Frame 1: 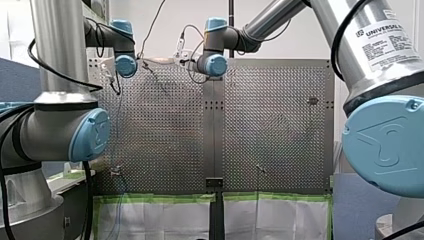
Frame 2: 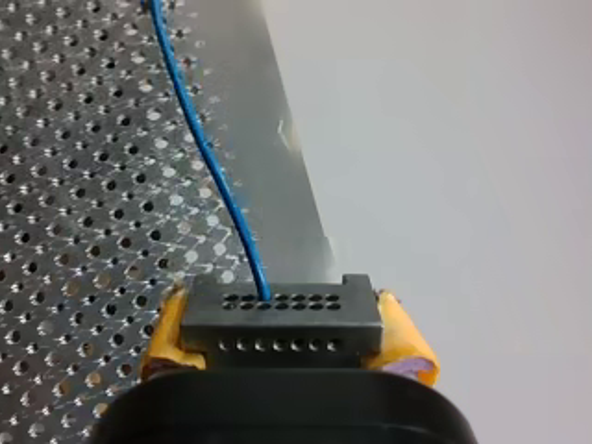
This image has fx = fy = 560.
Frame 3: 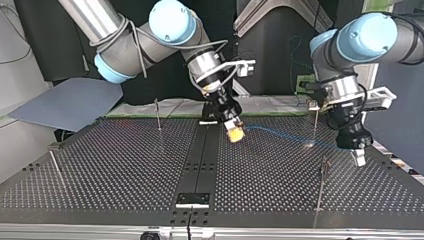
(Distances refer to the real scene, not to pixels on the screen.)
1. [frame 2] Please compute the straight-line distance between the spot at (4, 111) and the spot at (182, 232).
~0.138 m
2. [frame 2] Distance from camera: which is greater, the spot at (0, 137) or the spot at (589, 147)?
the spot at (589, 147)
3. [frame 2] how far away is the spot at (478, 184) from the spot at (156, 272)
~0.246 m
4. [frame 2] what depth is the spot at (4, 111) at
~0.358 m
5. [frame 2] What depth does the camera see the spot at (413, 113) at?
~0.422 m
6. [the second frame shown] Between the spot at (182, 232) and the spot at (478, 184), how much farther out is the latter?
~0.058 m
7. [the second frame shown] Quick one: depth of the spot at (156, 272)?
~0.363 m
